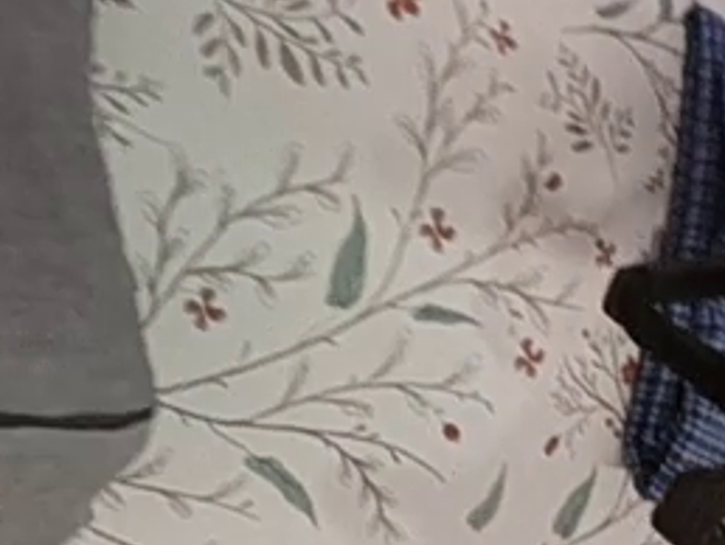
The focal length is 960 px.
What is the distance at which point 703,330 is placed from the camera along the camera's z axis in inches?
14.82

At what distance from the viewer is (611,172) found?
0.37 meters

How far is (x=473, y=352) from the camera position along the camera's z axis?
0.33 m

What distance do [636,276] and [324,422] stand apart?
0.10m

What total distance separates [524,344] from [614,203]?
0.230ft

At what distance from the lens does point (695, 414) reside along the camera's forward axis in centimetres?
35.6

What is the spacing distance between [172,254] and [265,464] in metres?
0.07

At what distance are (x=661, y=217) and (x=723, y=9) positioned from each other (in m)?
0.11

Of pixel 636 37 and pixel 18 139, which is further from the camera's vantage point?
pixel 636 37

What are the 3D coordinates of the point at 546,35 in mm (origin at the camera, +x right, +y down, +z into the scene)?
(70, -87, 348)

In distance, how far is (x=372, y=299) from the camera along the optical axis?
30.6 centimetres

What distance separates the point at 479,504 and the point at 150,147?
0.17 m

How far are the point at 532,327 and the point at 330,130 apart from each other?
0.353 feet

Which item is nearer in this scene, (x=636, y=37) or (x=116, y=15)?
(x=116, y=15)

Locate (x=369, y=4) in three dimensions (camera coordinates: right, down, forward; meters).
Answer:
(0.003, -0.087, 0.303)

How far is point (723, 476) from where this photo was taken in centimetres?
19.0

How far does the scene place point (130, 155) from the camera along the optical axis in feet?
0.85

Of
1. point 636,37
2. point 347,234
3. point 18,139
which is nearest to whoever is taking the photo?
point 18,139

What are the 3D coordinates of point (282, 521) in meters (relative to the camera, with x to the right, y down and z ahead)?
(-0.023, 0.077, 0.290)

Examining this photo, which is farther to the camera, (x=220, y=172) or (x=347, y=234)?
(x=347, y=234)

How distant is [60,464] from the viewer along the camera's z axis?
18.5 centimetres

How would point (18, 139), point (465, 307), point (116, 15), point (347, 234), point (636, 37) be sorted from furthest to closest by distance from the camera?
point (636, 37)
point (465, 307)
point (347, 234)
point (116, 15)
point (18, 139)

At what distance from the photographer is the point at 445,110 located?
0.32 meters
